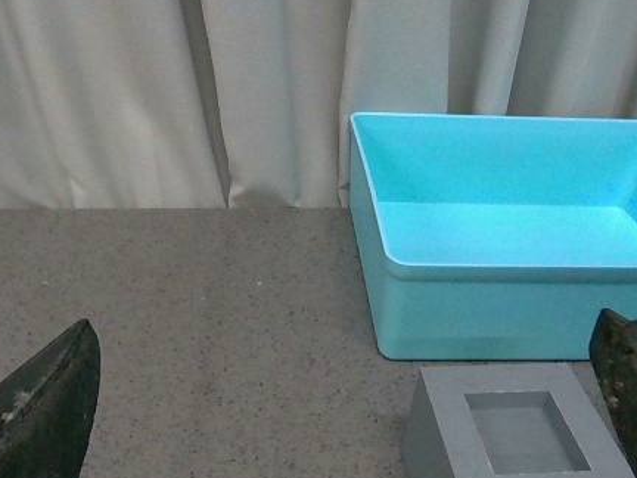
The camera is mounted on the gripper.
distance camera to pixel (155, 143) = 58.0 cm
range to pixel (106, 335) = 46.0 cm
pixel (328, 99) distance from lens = 58.2 cm
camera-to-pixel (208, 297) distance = 50.6 cm
